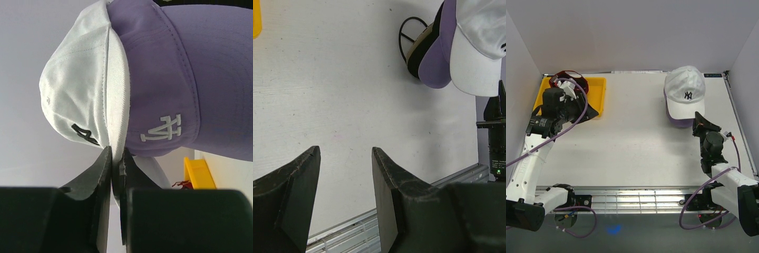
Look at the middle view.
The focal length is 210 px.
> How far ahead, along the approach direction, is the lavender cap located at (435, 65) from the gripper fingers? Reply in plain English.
328 mm from the fingertips.
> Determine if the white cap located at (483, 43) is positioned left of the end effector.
no
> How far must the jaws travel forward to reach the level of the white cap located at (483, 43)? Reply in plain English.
Approx. 280 mm.
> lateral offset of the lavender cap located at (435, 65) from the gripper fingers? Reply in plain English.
Just about 192 mm to the right.
